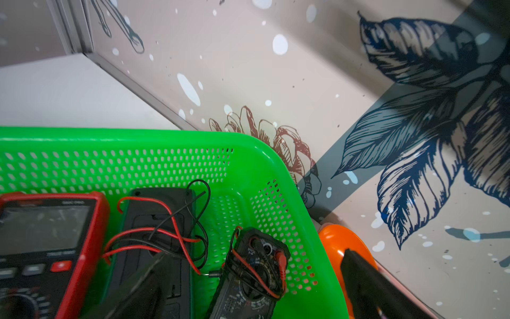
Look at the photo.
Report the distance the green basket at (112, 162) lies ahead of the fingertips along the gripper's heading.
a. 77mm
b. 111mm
b
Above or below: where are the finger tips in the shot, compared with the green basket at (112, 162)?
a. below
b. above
a
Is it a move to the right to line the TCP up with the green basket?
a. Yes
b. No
b
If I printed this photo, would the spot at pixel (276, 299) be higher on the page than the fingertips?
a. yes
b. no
b
